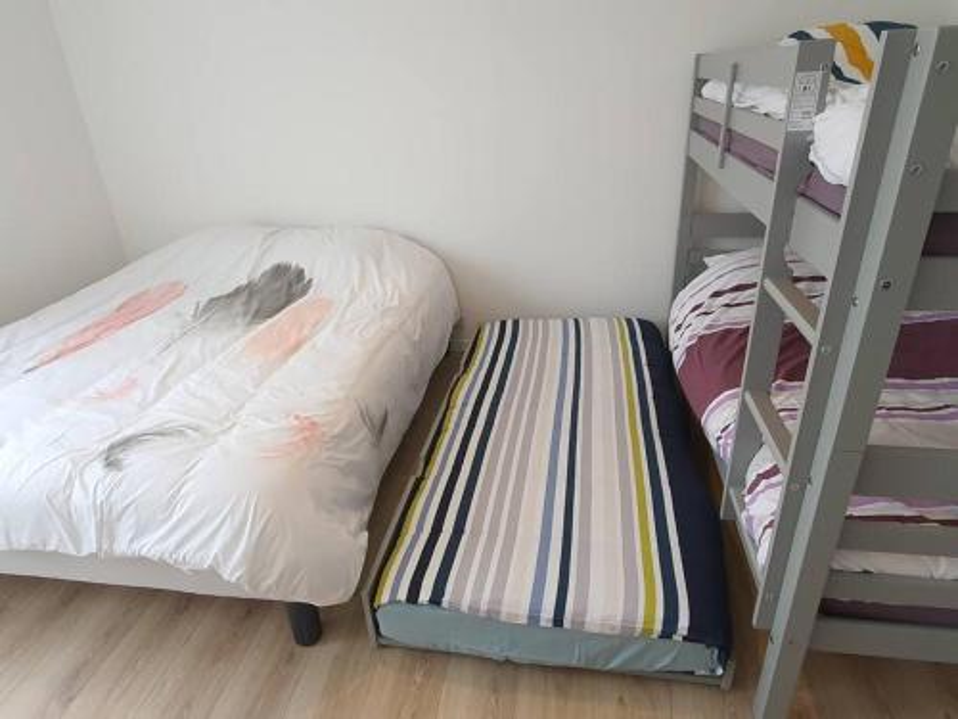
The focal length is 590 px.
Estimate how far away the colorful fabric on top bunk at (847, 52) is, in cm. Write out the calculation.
Endpoints: (787, 35), (915, 29)
Actual span ≈ 37.8 cm
Span in the image = √((915 − 787)² + (35 − 29)²) = 128 px
Distance from the camera = focal length × actual span ÷ span in the image = 590 × 37.8 ÷ 128 = 174.2 cm
